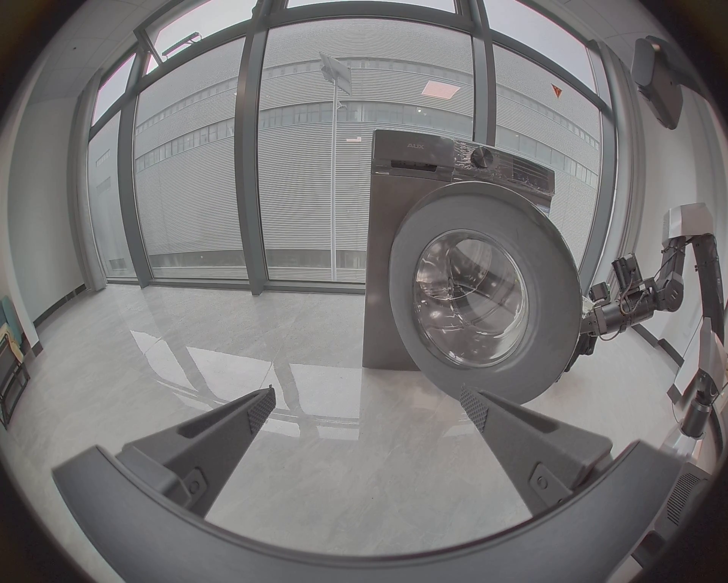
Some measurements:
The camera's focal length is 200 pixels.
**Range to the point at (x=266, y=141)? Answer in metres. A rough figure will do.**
1.01 metres.

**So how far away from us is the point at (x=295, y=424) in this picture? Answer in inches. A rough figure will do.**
22 inches.

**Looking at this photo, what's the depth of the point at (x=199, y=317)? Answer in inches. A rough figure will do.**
40 inches.

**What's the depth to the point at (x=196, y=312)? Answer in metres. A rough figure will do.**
1.07 metres.

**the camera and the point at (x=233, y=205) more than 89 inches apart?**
No.

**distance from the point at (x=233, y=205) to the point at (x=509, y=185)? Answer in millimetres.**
1547 millimetres.

